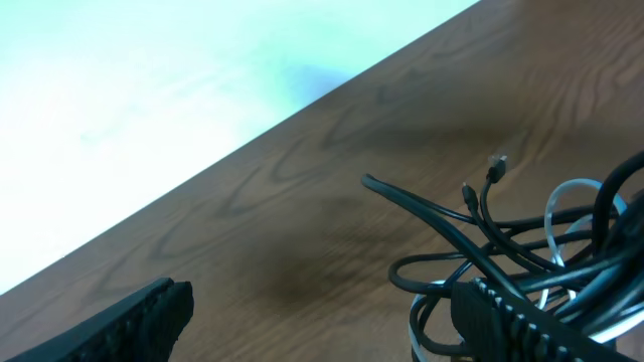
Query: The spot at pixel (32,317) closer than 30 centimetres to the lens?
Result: Nope.
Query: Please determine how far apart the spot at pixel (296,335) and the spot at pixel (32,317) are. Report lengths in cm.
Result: 37.2 centimetres.
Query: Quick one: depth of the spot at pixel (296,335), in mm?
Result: 372 millimetres.
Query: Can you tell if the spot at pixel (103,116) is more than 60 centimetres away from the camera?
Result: Nope.
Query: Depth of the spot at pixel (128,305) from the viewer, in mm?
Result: 74 millimetres.
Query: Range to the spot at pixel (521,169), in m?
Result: 0.456 metres.
